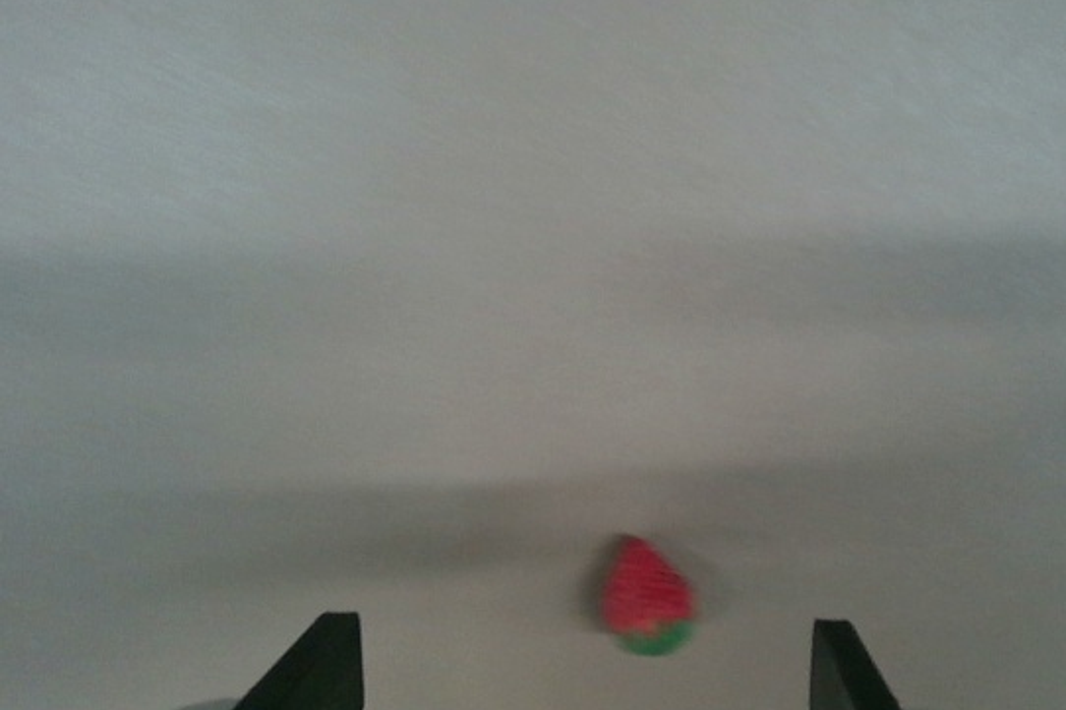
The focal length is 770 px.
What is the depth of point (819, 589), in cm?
28.2
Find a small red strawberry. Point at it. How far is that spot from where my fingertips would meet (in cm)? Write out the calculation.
Where the fingertips would meet: pixel (587, 662), depth ≈ 16.4 cm
Small red strawberry: pixel (650, 600), depth ≈ 25.1 cm
Ahead = object depth − fingertip depth = 25.1 − 16.4 = 8.7 cm
Right of the fingertips ≈ 1.5 cm
Down from the fingertips ≈ 1.2 cm
Distance = √(ahead² + right² + down²) = √(8.7² + 1.5² + 1.2²) = 8.9 cm
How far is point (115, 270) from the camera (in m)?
0.235
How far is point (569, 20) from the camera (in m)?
0.229
